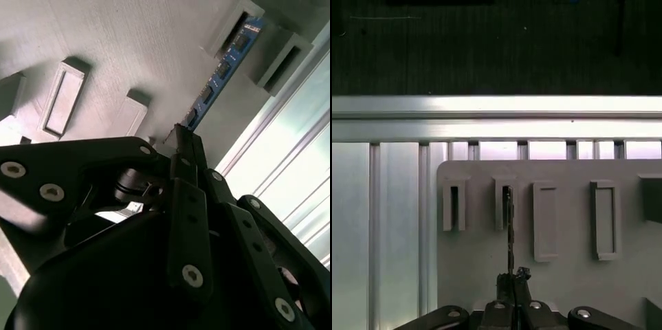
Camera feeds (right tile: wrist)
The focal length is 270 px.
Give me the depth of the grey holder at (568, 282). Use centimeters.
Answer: About 21 cm.
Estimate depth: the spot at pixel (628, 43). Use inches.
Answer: About 41 in.
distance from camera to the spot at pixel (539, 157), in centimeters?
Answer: About 22 cm.
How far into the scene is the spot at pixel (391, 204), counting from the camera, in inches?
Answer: About 8 in.
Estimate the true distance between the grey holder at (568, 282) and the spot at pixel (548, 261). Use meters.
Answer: About 0.03 m.
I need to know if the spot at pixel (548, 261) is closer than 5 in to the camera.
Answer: No.
